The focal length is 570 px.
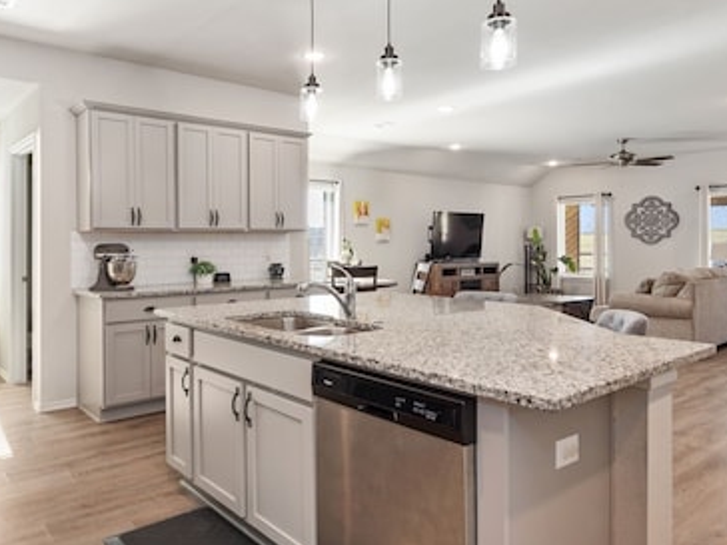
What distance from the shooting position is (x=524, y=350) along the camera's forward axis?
195 cm

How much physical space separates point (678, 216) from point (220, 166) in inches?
331

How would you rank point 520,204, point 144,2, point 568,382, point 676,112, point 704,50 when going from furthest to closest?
point 520,204
point 676,112
point 704,50
point 144,2
point 568,382

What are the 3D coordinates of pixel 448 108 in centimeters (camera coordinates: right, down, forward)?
(91, -183, 645)

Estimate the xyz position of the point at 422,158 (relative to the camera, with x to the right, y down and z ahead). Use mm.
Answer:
(903, -1857, 9380)

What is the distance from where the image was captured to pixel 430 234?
33.7 feet

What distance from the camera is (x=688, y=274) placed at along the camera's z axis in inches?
282

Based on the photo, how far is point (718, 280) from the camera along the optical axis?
7320mm

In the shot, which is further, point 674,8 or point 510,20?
point 674,8

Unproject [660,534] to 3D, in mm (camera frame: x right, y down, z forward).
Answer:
(874, 780, 1893)

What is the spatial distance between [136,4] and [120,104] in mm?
1054

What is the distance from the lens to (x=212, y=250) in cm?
501

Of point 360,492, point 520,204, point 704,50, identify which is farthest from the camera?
point 520,204

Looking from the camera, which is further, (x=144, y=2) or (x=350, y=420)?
(x=144, y=2)

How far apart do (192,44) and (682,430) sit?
14.2 feet

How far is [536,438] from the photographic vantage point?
161cm

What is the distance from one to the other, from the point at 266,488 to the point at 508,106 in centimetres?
532

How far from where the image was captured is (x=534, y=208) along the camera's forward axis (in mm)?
12420

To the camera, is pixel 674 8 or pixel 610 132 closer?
pixel 674 8

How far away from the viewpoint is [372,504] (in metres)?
1.82

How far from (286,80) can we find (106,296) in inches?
99.3

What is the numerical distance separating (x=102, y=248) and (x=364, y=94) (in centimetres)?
300

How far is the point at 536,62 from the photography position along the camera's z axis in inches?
192
